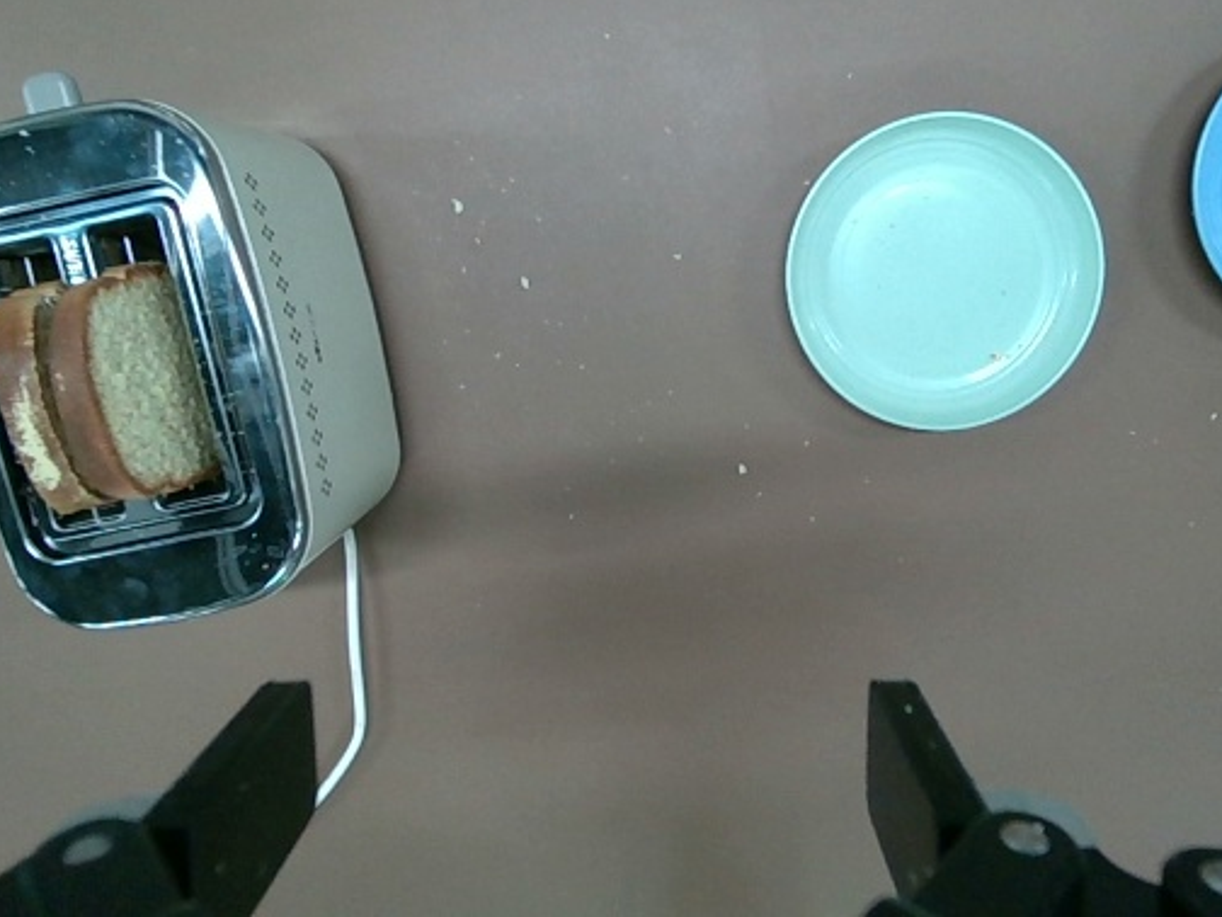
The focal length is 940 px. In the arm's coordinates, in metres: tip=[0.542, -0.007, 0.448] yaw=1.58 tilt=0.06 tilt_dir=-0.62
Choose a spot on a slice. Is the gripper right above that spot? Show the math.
Slice: at (136, 420)
Where the gripper would land: (663, 343)
Gap right in the picture ≈ -0.231 m
Gap up in the picture ≈ -0.004 m
Picture right, in the arm's axes = (cos(yaw), sin(yaw)) = (cos(1.58), sin(1.58)) = (-0.009, 1.000)
Picture up, in the arm's axes = (-sin(yaw), cos(yaw)) = (-1.000, -0.009)
Move = gap right × picture right + gap up × picture up = -0.231 × (-0.009, 1.000) + (-0.004) × (-1.000, -0.009) = (0.006, -0.231) m
Goal = tip + move = (0.542, -0.007) + (0.006, -0.231) = (0.548, -0.238) m
Length of the move = √(0.006² + (-0.231)²) = 0.231 m
Lined up (within 0.02 m)? 0.231 ≥ 0.02, so no
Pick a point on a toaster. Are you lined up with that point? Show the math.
Toaster: at (71, 190)
Where the gripper would land: (663, 343)
Gap right in the picture ≈ -0.268 m
Gap up in the picture ≈ 0.099 m
Picture right, in the arm's axes = (cos(yaw), sin(yaw)) = (cos(1.58), sin(1.58)) = (-0.009, 1.000)
Picture up, in the arm's axes = (-sin(yaw), cos(yaw)) = (-1.000, -0.009)
Move = gap right × picture right + gap up × picture up = -0.268 × (-0.009, 1.000) + 0.099 × (-1.000, -0.009) = (-0.097, -0.269) m
Goal = tip + move = (0.542, -0.007) + (-0.097, -0.269) = (0.445, -0.276) m
Length of the move = √((-0.097)² + (-0.269)²) = 0.286 m
Lined up (within 0.02 m)? 0.286 ≥ 0.02, so no
